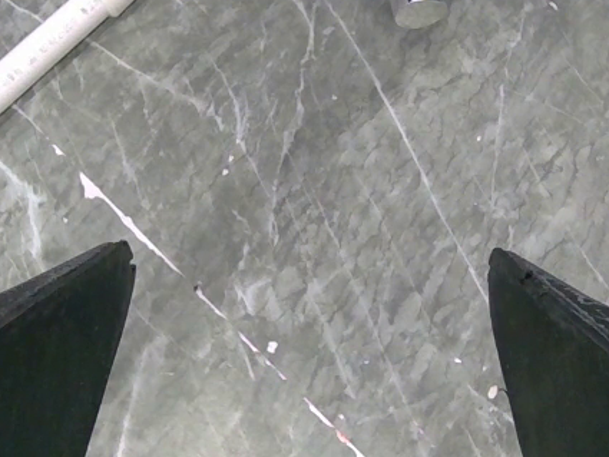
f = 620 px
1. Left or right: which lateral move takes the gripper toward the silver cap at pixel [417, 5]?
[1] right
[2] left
[1]
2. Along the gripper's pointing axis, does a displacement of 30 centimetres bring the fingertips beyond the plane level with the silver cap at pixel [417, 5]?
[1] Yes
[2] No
[1]
